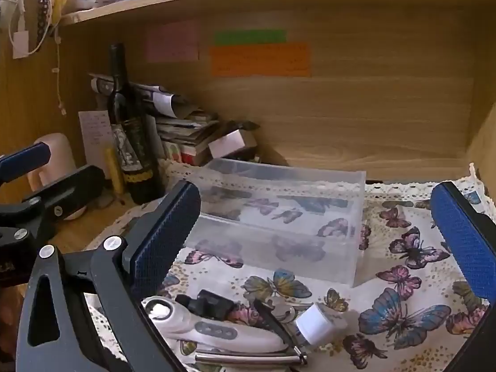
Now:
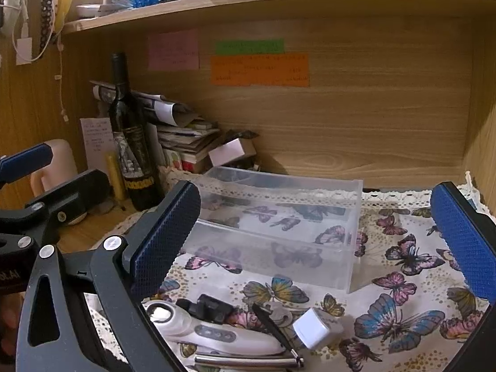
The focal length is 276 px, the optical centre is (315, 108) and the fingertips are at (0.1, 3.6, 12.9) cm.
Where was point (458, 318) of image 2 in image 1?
[464, 313]
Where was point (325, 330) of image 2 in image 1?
[329, 326]
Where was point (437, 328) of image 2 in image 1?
[443, 323]
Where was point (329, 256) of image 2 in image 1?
[332, 250]
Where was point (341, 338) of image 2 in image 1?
[345, 334]
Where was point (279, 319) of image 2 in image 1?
[281, 315]
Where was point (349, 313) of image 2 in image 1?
[353, 308]
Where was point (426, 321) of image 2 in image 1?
[432, 316]
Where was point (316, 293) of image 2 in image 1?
[319, 287]
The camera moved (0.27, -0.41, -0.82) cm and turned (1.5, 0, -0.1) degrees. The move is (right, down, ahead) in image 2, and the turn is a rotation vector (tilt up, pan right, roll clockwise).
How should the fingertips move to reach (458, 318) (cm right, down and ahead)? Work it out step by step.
Same point in image 1: (464, 313)
Lens distortion: too large to triangulate
Depth by eye: about 19.9 cm
Right of the camera: about 15.3 cm
Down from the camera: about 22.4 cm
From the fingertips = (right, down, depth) - fingertips = (15.3, 22.4, 19.9) - (0.1, 3.6, 12.9) = (15.2, 18.8, 7.0) cm
If I closed now, would that point be between the fingertips? no
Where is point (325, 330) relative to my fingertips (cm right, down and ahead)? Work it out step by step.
Same point in image 1: (329, 326)
Lens distortion: too large to triangulate
Depth by eye: about 18.2 cm
Right of the camera: about 0.9 cm
Down from the camera: about 19.3 cm
From the fingertips = (right, down, depth) - fingertips = (0.9, 19.3, 18.2) - (0.1, 3.6, 12.9) = (0.8, 15.7, 5.3) cm
If I closed now, would that point be between the fingertips? no
